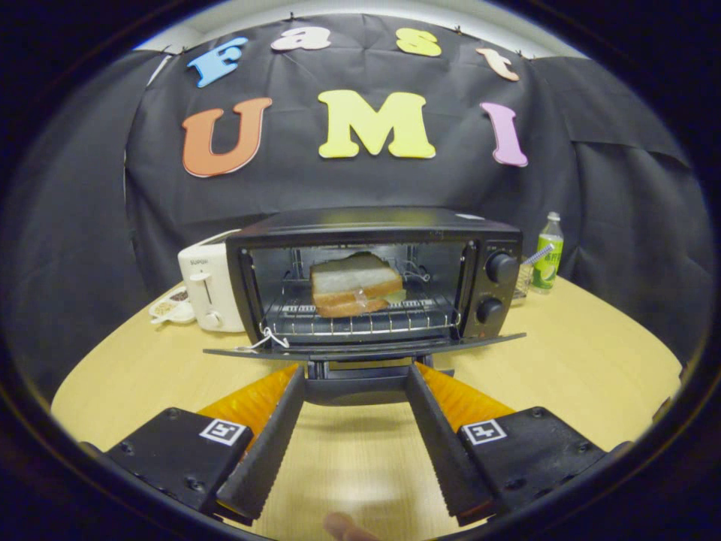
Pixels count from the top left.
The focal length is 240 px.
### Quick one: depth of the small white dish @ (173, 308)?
Looks like 37.1 cm.

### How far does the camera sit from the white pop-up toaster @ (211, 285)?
29.0 cm or so.

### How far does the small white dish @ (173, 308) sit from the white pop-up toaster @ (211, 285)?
About 19.8 cm, straight-line.

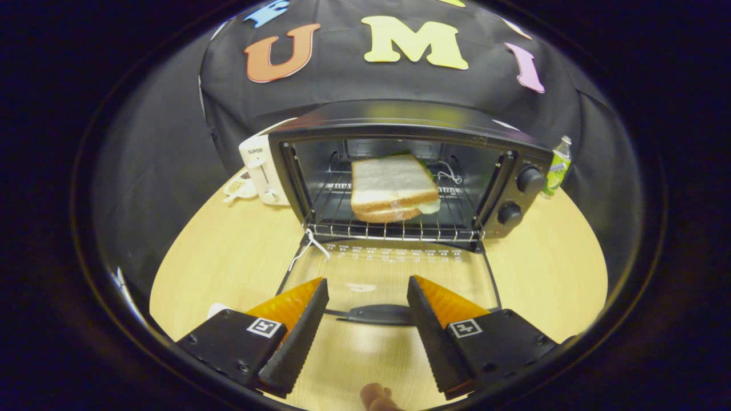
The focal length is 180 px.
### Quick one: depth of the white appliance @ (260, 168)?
Looks like 25.8 cm.

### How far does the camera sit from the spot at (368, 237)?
22.6 cm or so.

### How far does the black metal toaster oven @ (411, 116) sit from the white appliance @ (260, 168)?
About 24.5 cm, straight-line.

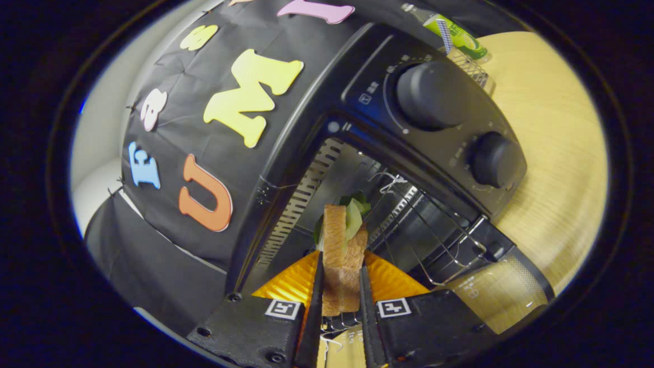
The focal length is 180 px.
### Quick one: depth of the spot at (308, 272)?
Looks like 10.6 cm.

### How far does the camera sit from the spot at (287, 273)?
10.2 cm or so.

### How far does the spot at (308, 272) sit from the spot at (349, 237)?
About 4.0 cm, straight-line.

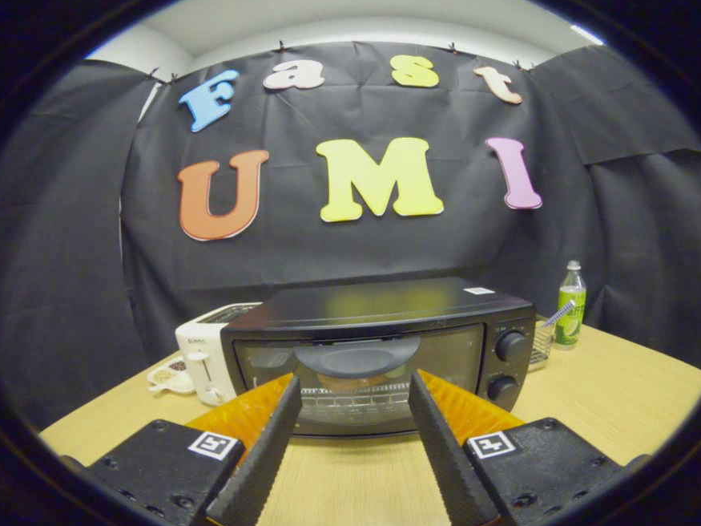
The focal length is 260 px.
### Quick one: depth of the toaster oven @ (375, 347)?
Looks like 18.0 cm.

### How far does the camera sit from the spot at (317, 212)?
65.1 cm or so.

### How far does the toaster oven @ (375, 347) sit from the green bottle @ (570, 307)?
About 39.6 cm, straight-line.

